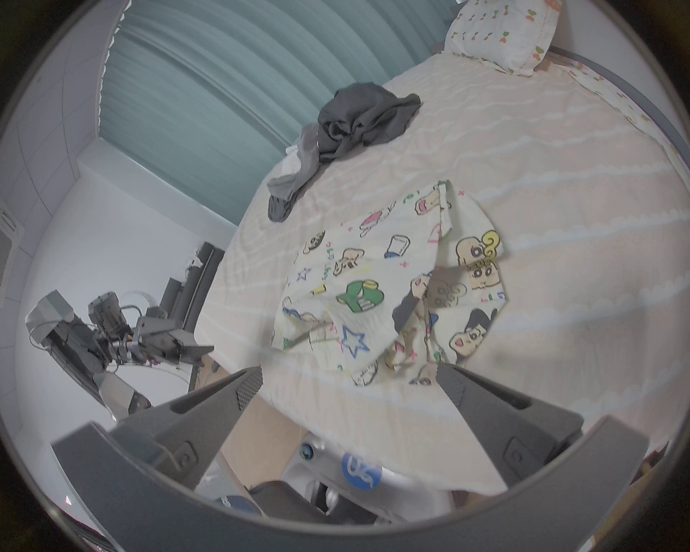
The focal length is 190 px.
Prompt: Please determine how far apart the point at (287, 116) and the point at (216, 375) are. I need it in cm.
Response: Around 250.7 cm.

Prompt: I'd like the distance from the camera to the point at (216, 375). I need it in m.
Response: Around 1.578 m.

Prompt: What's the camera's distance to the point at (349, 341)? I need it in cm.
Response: Around 14.8 cm.

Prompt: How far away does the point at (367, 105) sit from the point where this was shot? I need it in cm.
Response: Around 32.7 cm.

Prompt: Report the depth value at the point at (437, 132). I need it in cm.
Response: Around 28.1 cm.

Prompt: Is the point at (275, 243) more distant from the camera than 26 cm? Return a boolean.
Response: True

